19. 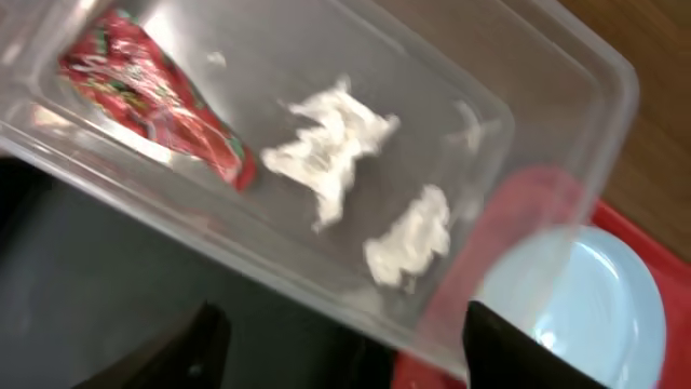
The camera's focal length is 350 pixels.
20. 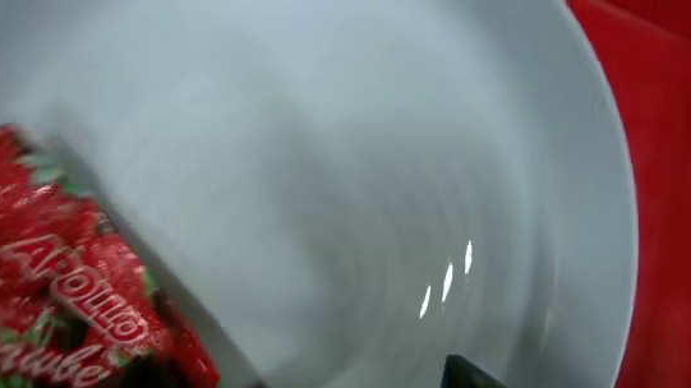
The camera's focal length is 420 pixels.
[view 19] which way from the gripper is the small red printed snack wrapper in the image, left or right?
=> Left
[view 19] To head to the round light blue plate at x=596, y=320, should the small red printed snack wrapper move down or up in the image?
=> Down
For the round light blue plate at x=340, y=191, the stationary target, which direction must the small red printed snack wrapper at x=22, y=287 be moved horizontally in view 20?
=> Right
